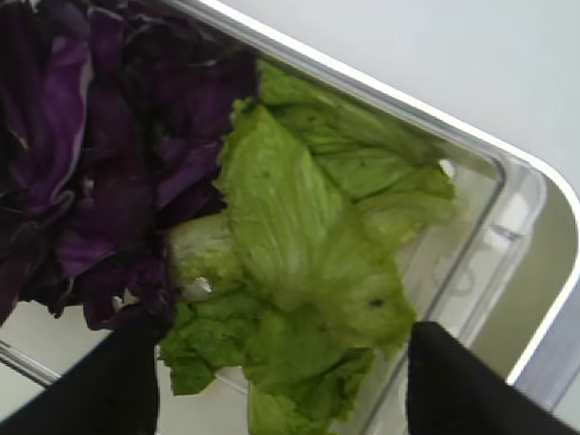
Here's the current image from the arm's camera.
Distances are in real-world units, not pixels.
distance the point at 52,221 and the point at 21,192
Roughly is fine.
My estimate is 4 cm.
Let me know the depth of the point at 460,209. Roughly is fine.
About 21 cm.
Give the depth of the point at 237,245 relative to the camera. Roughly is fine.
I'd say 19 cm.
